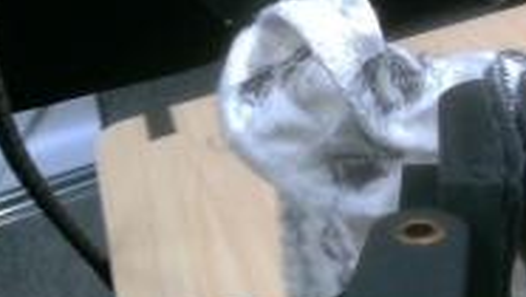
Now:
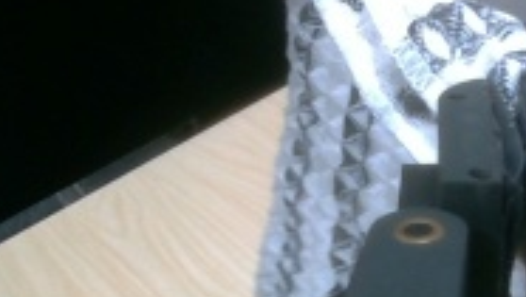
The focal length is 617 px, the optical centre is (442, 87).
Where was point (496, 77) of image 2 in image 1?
moved
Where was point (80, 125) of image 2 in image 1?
out of view
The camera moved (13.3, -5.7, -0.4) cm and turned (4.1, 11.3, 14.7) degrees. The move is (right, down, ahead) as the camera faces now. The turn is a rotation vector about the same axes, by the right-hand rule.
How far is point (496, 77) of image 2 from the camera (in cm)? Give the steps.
Match in image 1: it moved, so can't triangulate
Depth ≈ 11.5 cm
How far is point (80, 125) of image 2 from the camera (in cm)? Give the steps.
Match in image 1: out of view, so can't triangulate
Depth ≈ 110.4 cm
